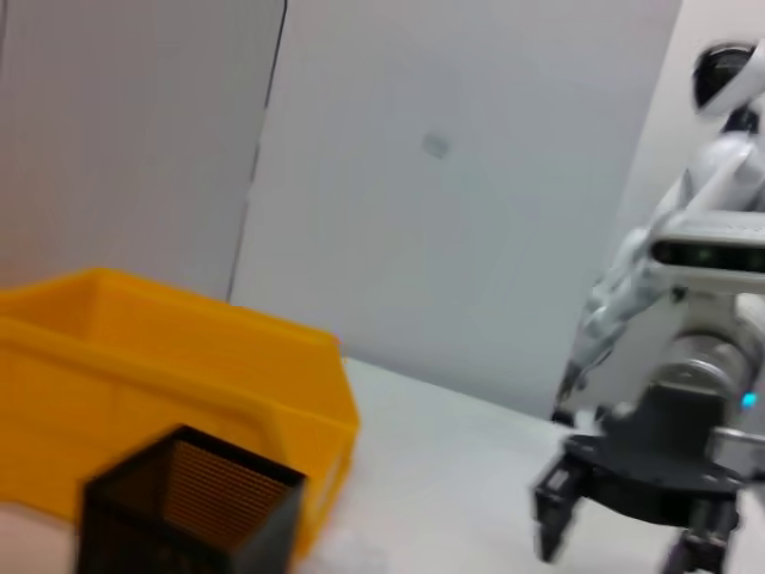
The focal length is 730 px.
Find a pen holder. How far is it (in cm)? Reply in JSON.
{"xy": [193, 502], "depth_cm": 36.4}
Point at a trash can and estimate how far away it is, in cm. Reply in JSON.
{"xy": [181, 359], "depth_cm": 53.1}
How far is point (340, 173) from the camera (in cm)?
82.0
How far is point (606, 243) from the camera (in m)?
0.79
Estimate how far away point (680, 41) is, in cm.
229.2
